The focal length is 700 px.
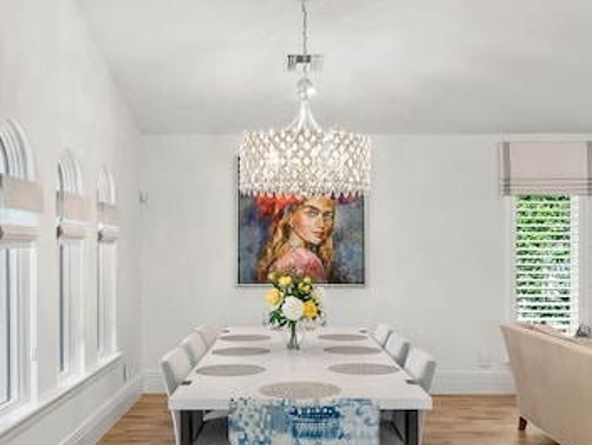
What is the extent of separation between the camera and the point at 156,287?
671 cm

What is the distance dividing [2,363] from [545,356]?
314cm

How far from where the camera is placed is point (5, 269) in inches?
149

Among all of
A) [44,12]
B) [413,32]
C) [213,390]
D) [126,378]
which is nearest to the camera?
[213,390]

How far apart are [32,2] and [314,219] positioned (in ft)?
10.9

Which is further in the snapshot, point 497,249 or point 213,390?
point 497,249

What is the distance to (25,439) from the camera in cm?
362

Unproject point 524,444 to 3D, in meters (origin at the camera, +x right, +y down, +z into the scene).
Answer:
(1.60, 1.55, 4.78)

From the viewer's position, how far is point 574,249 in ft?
21.5

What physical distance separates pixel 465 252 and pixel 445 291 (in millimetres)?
412

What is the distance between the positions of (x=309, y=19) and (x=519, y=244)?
3.11 meters

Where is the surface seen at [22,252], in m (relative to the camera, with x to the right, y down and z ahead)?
(-1.47, 0.17, 3.86)

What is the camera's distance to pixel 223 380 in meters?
3.28

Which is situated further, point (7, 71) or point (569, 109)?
point (569, 109)

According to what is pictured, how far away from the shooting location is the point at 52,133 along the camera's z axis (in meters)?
4.17

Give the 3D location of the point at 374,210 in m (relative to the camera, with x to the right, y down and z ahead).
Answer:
(0.75, -0.11, 6.64)

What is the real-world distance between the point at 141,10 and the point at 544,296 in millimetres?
4349

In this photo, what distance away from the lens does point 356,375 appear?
338cm

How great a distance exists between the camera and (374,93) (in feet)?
19.4

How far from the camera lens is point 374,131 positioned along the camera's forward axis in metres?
6.61

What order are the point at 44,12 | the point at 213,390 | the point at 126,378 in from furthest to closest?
the point at 126,378 → the point at 44,12 → the point at 213,390

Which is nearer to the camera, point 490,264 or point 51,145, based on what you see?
point 51,145

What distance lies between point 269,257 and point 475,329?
81.5 inches
